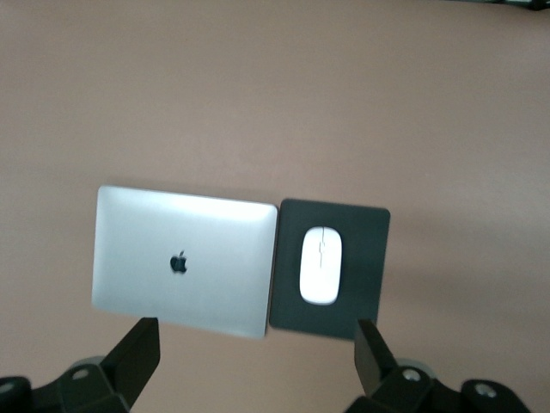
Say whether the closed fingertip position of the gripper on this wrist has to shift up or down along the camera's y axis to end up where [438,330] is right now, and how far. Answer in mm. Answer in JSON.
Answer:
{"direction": "down", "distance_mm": 116}

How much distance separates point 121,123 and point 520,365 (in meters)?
0.710

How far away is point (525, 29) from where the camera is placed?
1.482ft

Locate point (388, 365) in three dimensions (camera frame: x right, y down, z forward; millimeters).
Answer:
(38, 54, 115)

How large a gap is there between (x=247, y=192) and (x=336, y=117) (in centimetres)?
17.6

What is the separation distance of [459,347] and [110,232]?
1.879ft

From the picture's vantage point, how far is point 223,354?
540 mm

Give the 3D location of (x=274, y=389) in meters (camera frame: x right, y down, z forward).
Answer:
(-0.005, 0.287, 0.530)

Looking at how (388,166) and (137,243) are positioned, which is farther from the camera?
(137,243)

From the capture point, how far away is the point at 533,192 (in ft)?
1.508

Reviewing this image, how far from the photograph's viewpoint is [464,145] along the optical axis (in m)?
0.470

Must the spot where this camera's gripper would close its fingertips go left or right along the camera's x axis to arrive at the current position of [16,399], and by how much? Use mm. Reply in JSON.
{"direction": "left", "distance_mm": 63}

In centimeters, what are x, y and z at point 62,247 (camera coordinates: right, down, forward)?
(-37.4, 6.4, 57.3)

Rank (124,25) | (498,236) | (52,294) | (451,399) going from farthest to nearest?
(52,294)
(124,25)
(498,236)
(451,399)

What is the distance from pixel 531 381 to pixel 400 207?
0.309 m

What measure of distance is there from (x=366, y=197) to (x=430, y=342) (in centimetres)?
23.5

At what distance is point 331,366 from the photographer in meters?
0.515

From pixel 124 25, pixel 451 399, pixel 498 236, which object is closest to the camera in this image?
pixel 451 399

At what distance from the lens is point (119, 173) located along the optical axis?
0.550 meters

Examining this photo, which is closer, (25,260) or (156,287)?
(156,287)

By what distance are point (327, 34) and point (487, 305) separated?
458mm

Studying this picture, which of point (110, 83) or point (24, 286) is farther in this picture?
point (24, 286)

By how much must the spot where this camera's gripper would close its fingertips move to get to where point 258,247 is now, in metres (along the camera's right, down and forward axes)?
(-0.019, -0.005, 0.346)

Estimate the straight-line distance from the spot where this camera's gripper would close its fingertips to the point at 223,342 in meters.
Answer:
0.411

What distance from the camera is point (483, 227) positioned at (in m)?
0.472

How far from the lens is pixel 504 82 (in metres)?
0.458

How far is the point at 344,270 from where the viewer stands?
0.503 meters
